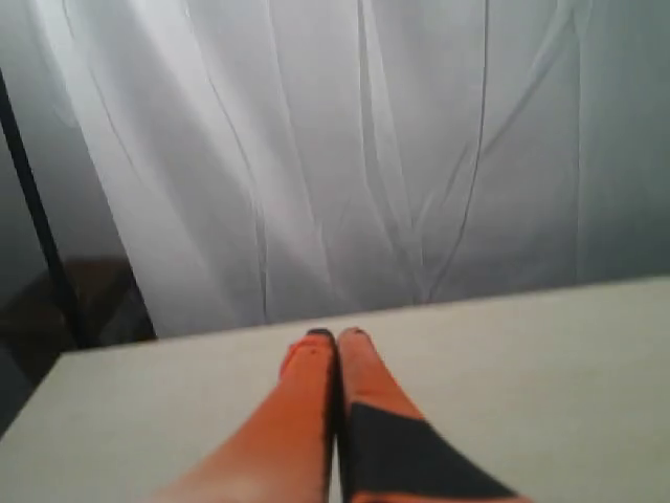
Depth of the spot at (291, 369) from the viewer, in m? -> 0.094 m
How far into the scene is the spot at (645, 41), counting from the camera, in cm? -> 71.2 cm
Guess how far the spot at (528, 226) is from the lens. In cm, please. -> 83.6 cm
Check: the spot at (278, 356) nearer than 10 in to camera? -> Nope
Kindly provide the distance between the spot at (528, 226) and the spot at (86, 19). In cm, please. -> 71.5 cm
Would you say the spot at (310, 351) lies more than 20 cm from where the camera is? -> Nope
